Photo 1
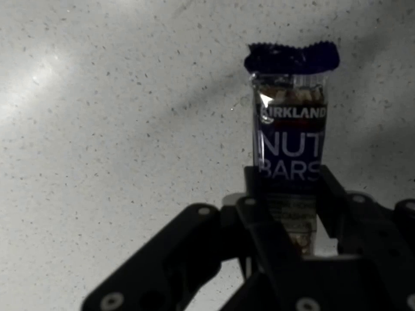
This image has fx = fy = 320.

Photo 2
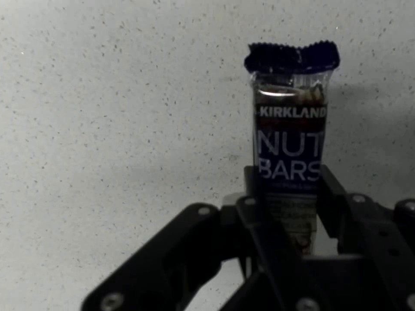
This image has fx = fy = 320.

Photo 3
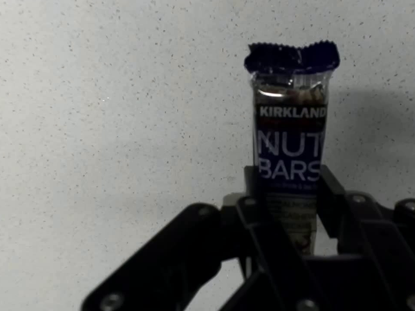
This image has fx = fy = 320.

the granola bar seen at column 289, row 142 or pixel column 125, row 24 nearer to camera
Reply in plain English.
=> Pretty sure it's the granola bar seen at column 289, row 142.
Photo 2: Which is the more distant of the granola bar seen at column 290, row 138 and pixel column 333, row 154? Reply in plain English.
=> Probably pixel column 333, row 154.
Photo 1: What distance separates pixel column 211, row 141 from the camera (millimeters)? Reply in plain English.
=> Close to 240 millimetres.
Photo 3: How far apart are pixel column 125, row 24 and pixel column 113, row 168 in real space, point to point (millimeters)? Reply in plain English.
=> The distance is about 177 millimetres.
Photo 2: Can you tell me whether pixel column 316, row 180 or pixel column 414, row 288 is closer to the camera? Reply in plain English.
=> It looks like pixel column 414, row 288 is nearer.
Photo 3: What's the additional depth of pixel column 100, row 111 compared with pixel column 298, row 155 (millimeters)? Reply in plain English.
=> Something like 249 millimetres.
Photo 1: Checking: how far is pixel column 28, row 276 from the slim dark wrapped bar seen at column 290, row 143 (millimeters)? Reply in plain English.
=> Roughly 348 millimetres in a straight line.
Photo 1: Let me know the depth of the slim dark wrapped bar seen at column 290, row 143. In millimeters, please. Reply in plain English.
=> 140 millimetres from the camera.
